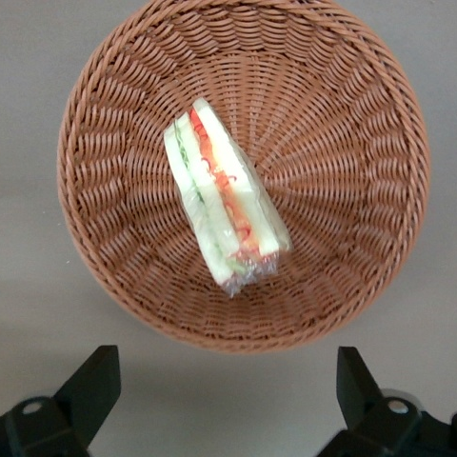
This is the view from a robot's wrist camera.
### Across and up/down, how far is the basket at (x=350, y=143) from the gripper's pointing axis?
The in-plane displacement from the gripper axis to the basket at (x=350, y=143) amounts to 9.3 cm to the right and 10.3 cm up.

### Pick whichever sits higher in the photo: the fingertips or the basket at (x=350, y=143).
In the photo, the basket at (x=350, y=143) appears higher than the fingertips.

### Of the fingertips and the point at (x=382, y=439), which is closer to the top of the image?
The fingertips are nearer the top of the image than the point at (x=382, y=439).

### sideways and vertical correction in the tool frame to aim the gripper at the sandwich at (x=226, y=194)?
Go 0.9 cm to the left and 6.3 cm up.

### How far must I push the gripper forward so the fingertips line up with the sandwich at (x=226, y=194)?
Roughly 9.5 cm.

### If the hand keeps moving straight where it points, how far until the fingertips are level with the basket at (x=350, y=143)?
About 17.6 cm.

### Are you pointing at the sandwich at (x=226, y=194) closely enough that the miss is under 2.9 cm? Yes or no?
No

